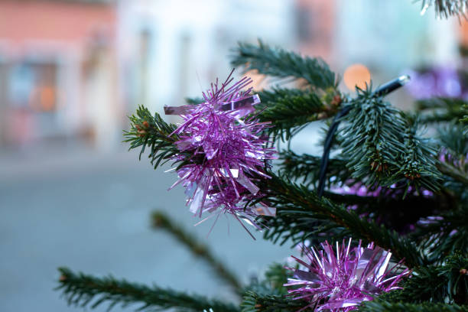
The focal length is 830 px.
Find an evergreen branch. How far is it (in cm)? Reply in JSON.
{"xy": [335, 222], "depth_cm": 58.8}
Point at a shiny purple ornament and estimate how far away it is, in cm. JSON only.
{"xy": [222, 151], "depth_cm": 54.8}
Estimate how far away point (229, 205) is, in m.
0.566
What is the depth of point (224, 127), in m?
0.552
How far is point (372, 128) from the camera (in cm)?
59.7
